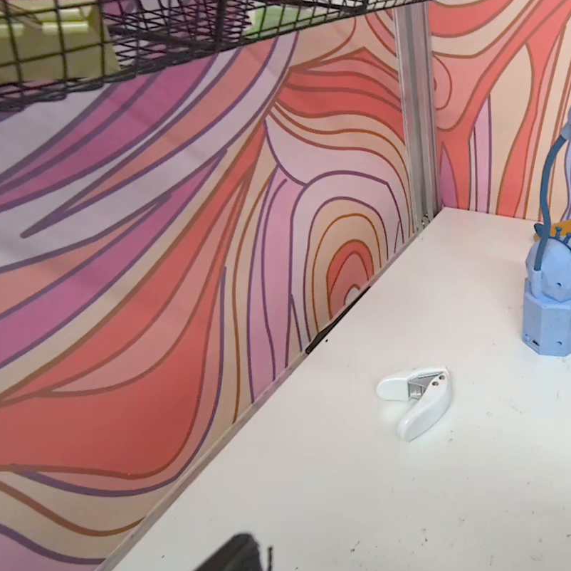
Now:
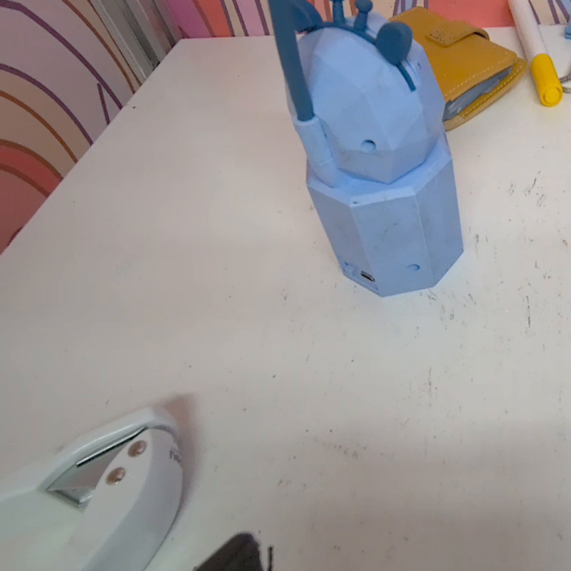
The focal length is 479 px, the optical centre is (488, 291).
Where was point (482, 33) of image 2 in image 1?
out of view
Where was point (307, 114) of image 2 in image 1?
[538, 268]
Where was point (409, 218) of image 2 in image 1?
[564, 319]
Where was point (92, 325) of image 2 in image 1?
[406, 334]
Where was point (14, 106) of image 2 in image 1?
[371, 228]
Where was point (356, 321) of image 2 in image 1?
[525, 362]
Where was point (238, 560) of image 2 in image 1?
on the gripper
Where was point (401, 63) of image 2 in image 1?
out of view
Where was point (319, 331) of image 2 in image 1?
[508, 361]
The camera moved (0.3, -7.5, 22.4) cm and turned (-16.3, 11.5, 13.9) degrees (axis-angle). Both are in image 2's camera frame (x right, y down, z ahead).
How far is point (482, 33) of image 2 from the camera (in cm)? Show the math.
In image 1: out of view, so can't triangulate
Estimated depth ≈ 32.3 cm
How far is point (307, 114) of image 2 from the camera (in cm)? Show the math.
In image 1: (538, 268)
Lens distortion: small, but non-square pixels can throw off triangulation
Estimated depth ≈ 15.7 cm
